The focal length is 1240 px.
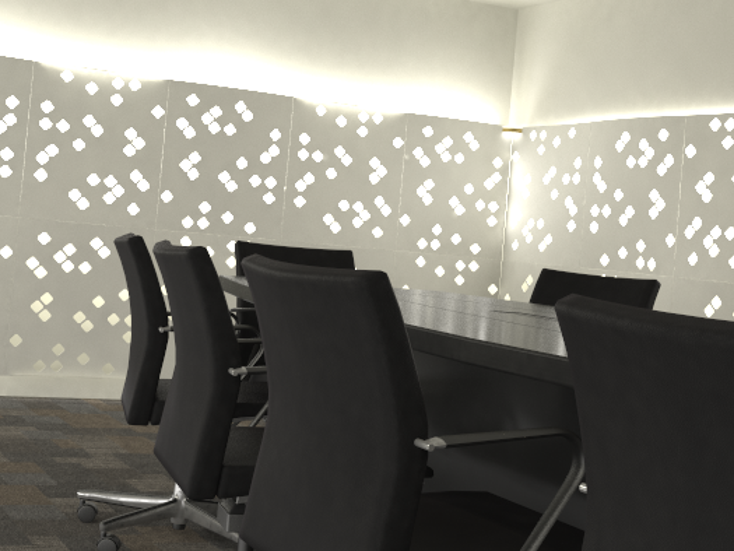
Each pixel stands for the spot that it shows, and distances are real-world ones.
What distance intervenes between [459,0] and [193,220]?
1.80 m

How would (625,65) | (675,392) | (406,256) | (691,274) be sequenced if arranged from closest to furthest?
(675,392), (691,274), (625,65), (406,256)

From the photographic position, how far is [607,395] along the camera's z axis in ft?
4.27

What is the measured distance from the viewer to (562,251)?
5.71 m

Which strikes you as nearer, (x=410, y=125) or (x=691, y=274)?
(x=691, y=274)

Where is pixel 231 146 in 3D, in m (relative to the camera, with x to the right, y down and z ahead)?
(-0.60, -0.57, 5.42)

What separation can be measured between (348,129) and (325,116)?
0.13 m

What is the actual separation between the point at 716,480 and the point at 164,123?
171 inches

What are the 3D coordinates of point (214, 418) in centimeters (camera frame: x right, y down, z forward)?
(-27, 25, 221)

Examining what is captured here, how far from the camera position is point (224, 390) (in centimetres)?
221

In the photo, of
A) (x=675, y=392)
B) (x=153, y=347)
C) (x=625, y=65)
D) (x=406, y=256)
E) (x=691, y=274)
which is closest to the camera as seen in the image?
(x=675, y=392)

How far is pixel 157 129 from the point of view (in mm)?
5261

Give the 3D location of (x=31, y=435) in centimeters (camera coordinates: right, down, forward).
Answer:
(-118, 57, 434)

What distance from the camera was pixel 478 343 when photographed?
6.35 ft

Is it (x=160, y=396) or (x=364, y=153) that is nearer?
(x=160, y=396)

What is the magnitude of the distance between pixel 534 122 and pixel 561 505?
4.54 m

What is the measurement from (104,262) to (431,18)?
6.72ft

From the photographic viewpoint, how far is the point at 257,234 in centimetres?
553

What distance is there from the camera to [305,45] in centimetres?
572

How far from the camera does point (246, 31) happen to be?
557cm

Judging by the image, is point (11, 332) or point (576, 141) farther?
point (576, 141)

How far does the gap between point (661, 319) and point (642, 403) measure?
0.10 metres

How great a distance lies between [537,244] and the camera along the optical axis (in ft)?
19.3
